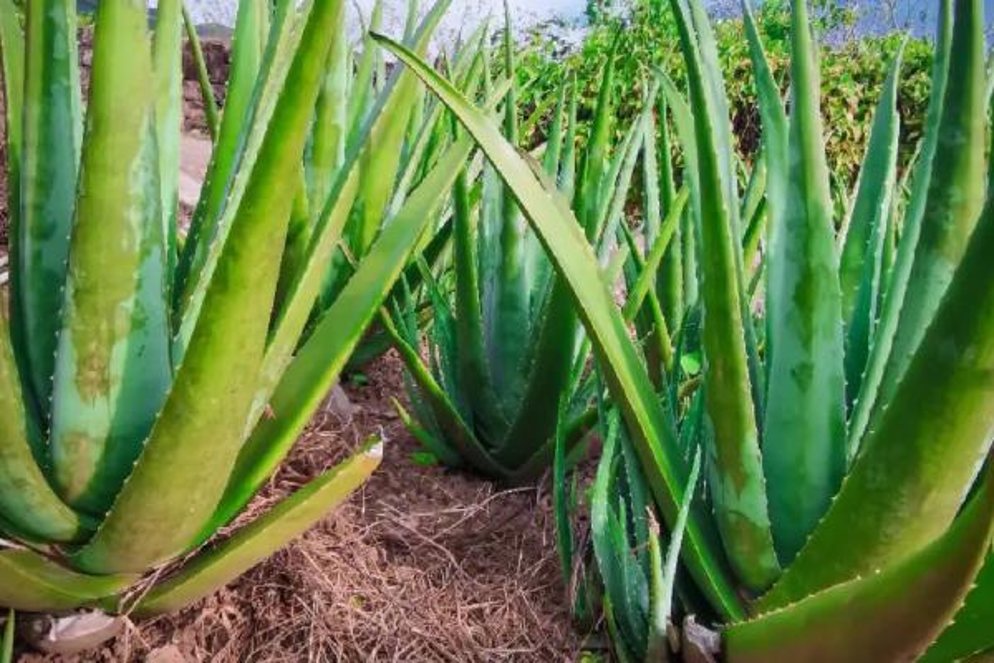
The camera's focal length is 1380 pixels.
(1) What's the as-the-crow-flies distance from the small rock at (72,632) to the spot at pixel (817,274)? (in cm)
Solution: 73 centimeters.
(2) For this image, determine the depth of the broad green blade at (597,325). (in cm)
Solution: 119 centimeters.
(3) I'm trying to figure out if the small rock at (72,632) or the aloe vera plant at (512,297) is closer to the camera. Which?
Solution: The small rock.
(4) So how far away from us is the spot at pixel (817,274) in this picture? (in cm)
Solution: 119 centimeters.
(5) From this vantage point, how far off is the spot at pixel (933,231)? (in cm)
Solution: 113 centimeters.
